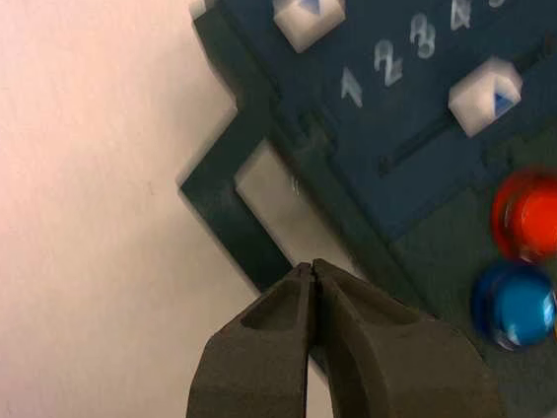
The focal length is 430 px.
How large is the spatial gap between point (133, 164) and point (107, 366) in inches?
4.29

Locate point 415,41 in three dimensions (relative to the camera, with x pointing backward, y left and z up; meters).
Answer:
(-0.135, -0.044, 0.054)

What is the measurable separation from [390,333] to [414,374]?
13 mm

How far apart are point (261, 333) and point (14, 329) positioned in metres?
0.195

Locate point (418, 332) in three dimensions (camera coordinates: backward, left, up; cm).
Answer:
(-8.4, -2.8, -2.5)

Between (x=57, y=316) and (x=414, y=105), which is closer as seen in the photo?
(x=414, y=105)

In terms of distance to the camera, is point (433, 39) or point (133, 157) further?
point (133, 157)

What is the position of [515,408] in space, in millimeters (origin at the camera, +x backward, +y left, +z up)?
(-157, -88, -75)

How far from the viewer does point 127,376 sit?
230mm

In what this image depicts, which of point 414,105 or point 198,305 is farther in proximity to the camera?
point 198,305

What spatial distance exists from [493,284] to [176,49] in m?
0.176

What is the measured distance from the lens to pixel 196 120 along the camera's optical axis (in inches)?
8.55

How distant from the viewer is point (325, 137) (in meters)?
0.136

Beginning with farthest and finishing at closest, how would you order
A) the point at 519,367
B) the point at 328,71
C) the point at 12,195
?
the point at 12,195 > the point at 519,367 > the point at 328,71

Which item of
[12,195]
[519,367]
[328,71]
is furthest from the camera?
[12,195]

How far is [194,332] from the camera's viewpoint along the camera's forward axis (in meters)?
0.230

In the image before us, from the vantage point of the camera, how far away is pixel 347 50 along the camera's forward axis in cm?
13.4

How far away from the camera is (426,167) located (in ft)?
0.464

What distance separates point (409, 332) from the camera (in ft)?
0.277

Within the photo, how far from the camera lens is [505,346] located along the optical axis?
0.487 feet

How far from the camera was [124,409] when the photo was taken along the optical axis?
0.232 m

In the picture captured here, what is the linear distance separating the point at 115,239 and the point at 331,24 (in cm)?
15.3
